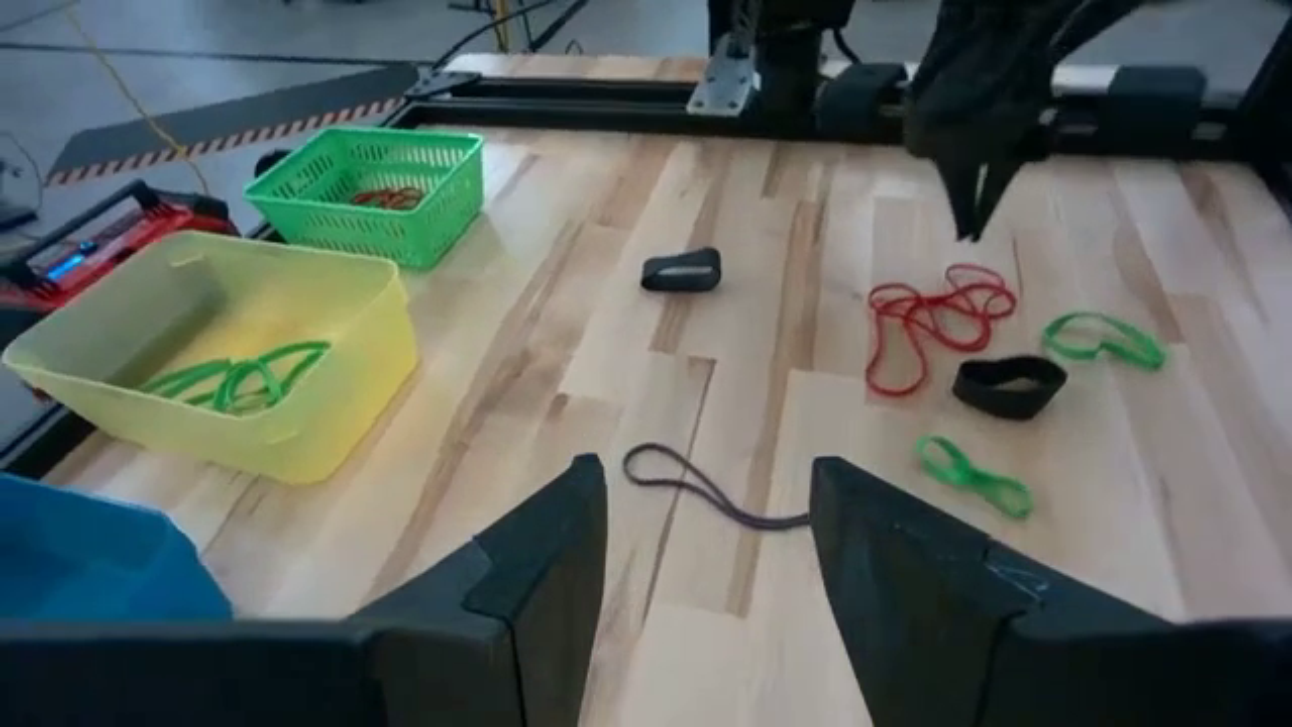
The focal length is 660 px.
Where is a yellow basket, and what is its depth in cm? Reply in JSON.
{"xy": [217, 295], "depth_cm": 44.6}
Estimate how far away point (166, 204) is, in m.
1.512
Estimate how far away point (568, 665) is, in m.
0.079
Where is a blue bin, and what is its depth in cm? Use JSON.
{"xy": [101, 564], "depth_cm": 31.9}
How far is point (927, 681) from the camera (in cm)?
7.0
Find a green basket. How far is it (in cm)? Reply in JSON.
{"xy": [356, 160], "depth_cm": 54.9}
